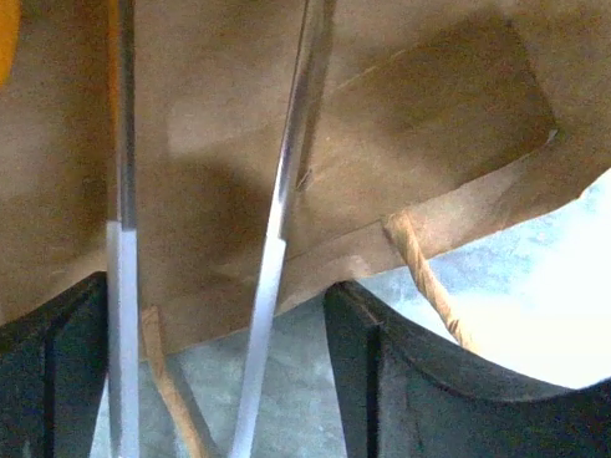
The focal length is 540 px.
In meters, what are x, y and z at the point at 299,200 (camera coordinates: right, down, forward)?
(-0.002, -0.008, 0.146)

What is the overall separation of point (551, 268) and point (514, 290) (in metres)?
0.012

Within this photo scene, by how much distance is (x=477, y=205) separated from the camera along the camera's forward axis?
0.142 m

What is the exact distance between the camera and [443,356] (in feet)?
0.297

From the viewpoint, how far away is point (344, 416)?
0.381ft

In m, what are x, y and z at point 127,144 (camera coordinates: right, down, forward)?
(-0.046, -0.022, 0.136)

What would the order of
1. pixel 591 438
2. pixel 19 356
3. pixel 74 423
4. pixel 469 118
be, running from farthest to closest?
pixel 469 118 > pixel 74 423 > pixel 19 356 > pixel 591 438

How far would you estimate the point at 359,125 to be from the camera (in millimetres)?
145

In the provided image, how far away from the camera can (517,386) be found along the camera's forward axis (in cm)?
7.3

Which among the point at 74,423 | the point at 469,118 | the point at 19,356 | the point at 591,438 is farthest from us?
the point at 469,118

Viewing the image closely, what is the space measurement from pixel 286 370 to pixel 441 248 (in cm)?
5.4

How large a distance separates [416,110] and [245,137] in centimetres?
4.5

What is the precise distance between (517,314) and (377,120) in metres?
0.067

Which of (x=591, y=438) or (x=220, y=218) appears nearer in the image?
(x=591, y=438)

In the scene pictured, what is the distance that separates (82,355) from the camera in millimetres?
110

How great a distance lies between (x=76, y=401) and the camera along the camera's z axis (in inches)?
4.12

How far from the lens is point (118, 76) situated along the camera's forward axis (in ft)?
0.457

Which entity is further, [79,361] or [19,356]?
[79,361]

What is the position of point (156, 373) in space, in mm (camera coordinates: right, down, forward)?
(-43, 41, 150)

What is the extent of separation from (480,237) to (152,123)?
93mm

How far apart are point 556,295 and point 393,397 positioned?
0.321 feet

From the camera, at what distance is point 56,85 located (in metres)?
0.143
